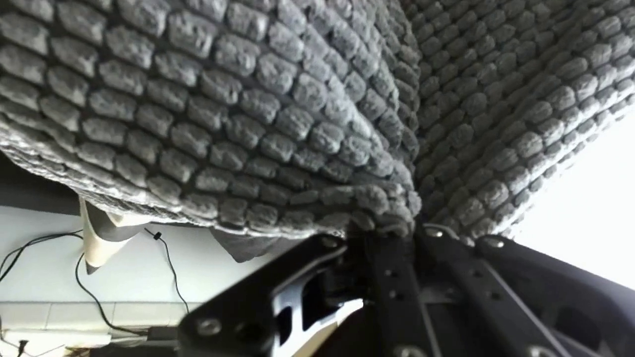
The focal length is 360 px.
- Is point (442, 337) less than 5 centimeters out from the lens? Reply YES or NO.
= NO
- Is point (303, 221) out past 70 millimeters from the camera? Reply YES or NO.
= YES
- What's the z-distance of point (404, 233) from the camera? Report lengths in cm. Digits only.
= 12.7
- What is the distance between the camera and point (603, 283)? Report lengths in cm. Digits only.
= 10.1
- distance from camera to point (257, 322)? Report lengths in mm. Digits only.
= 87
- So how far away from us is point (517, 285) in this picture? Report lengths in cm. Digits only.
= 10.6
